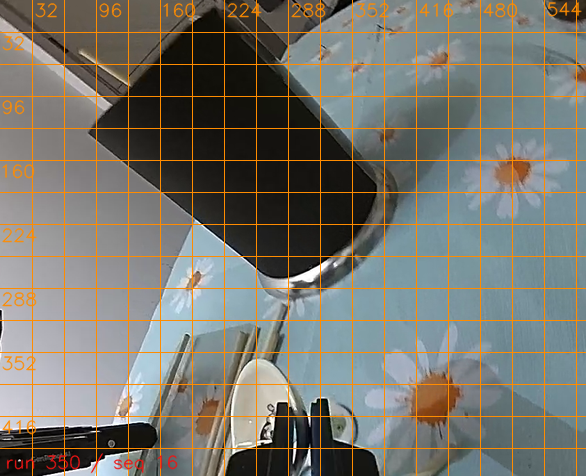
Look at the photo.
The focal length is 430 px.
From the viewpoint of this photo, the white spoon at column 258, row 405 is 14.8 centimetres away.
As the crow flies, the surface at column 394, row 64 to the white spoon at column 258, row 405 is 37.1 centimetres.
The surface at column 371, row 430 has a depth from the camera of 17.6 centimetres.
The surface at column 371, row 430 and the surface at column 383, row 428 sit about 0.6 centimetres from each other.
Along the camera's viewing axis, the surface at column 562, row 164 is 19.2 centimetres out.
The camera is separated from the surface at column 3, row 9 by 123.7 centimetres.
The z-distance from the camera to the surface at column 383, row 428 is 17.2 centimetres.
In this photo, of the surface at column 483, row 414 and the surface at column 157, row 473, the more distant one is the surface at column 157, row 473.
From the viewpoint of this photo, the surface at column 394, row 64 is 40.5 centimetres away.
